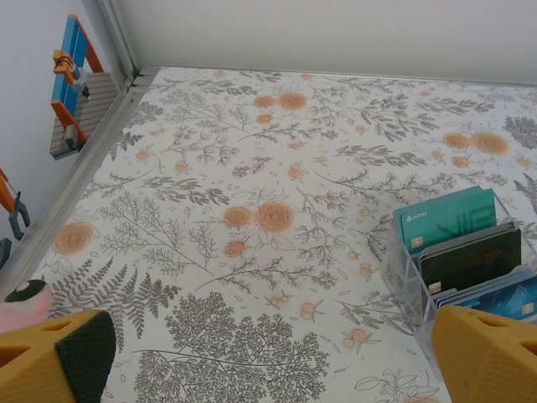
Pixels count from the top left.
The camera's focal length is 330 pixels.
Hey, the gripper's getting a bit close to the blue credit card located at (513, 301) — which way should it scoot sideways to back off? left
To bring the blue credit card located at (513, 301) to the teal credit card located at (431, 226), should the robot move it toward the left or the right side of the image? left
Which horizontal direction in the frame leads the blue credit card located at (513, 301) to the card holder located at (401, 276)? left
On screen, must the teal credit card located at (431, 226) move down or up to reach the blue credit card located at (513, 301)? down
